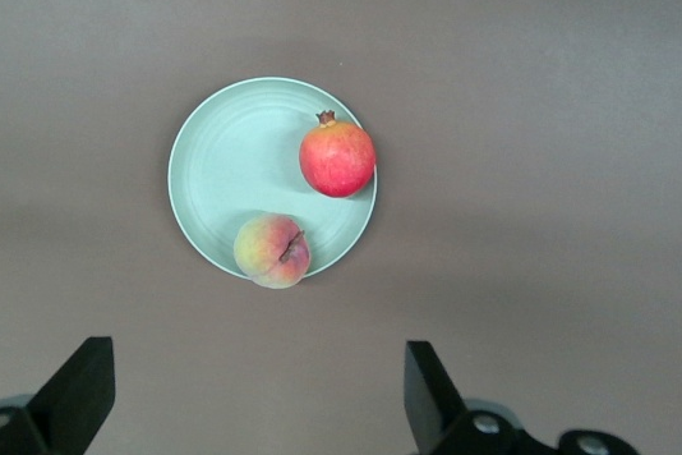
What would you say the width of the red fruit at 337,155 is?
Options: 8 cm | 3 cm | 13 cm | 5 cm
8 cm
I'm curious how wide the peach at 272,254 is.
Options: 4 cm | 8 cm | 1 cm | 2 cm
8 cm
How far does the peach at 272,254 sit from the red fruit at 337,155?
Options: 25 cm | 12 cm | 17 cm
12 cm
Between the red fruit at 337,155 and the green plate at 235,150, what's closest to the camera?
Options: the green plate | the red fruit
the red fruit
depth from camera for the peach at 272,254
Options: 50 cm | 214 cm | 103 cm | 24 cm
50 cm
